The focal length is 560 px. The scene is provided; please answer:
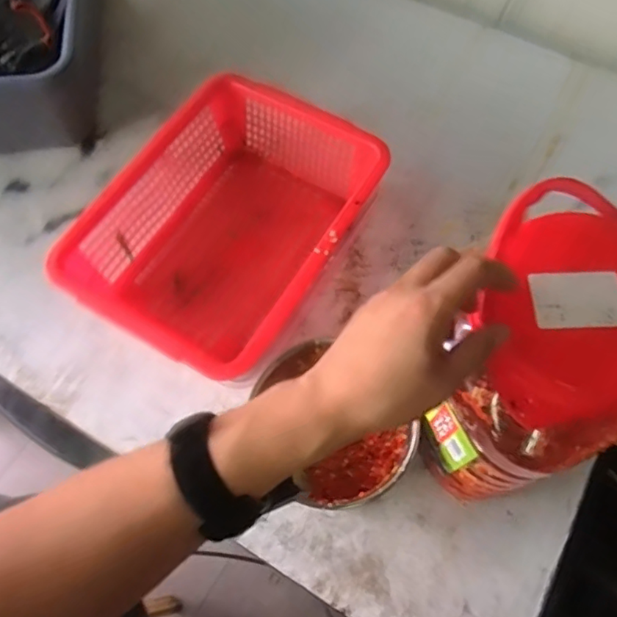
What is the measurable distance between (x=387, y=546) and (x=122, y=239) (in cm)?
45.7

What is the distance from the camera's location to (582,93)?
840 mm

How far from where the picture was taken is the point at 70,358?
0.655 m

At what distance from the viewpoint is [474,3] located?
94.4 centimetres

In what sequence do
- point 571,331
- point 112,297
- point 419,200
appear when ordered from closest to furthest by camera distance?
1. point 571,331
2. point 112,297
3. point 419,200

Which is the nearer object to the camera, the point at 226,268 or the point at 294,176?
the point at 226,268

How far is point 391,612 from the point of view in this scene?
1.771 ft

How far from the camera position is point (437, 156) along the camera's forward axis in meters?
0.807

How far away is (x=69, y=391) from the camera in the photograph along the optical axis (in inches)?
25.11

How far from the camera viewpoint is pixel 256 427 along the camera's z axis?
0.294m

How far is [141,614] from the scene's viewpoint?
0.891 metres

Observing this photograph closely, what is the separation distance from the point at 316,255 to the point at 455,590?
0.356m

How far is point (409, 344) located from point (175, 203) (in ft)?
1.675

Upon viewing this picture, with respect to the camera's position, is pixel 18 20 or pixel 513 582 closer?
pixel 513 582

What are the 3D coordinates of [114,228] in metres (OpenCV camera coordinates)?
(-0.227, -0.094, 0.657)

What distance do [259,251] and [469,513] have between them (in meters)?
0.376

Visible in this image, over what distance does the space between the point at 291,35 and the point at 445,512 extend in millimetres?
843

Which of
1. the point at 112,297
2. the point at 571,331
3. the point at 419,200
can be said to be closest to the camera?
the point at 571,331

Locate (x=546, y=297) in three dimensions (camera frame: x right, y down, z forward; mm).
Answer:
(160, -7, 377)

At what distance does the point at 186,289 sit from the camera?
26.75 inches

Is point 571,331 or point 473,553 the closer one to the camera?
point 571,331

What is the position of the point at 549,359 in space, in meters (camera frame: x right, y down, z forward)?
(0.159, 0.034, 0.372)

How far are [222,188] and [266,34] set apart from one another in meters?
0.406
